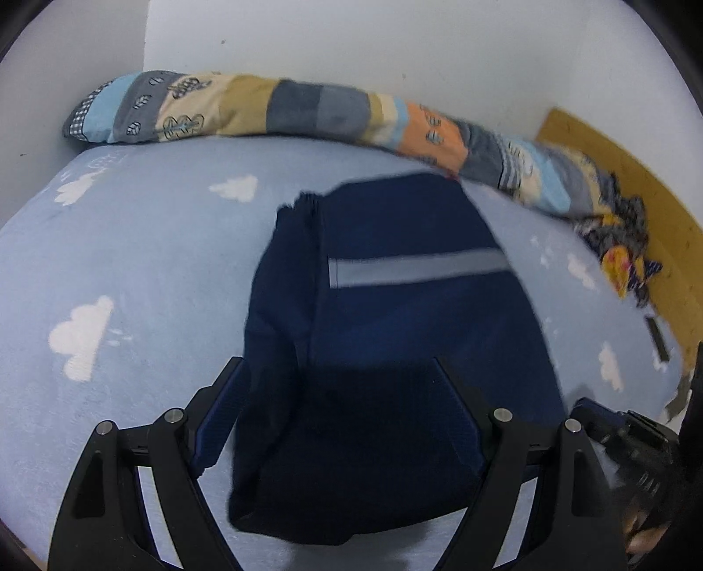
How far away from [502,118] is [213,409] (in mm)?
1464

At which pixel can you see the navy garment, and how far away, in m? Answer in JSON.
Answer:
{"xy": [386, 317], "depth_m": 0.168}

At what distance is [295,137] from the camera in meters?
0.55

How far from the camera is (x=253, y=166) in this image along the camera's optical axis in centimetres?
41.8

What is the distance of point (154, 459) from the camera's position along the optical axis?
0.05 meters

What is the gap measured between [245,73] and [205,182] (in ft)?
2.50

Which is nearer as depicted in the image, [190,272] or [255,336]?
[255,336]

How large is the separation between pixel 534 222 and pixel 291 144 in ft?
2.00

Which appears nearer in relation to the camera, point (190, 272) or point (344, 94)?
point (190, 272)

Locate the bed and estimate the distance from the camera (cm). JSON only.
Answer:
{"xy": [132, 272], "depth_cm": 22.3}

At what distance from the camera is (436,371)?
99 millimetres

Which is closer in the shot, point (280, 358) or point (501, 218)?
point (280, 358)

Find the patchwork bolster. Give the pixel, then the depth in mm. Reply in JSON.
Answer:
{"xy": [299, 109], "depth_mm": 474}

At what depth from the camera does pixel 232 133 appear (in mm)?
498

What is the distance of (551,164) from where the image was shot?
599 millimetres

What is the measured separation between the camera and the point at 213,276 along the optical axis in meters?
0.24

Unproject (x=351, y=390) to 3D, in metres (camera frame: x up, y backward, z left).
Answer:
(-0.058, -0.143, -0.007)

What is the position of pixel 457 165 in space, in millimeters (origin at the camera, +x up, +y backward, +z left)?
(295, -564, -290)

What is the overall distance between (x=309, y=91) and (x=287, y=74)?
1.631ft

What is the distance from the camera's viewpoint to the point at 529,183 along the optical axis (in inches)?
22.25
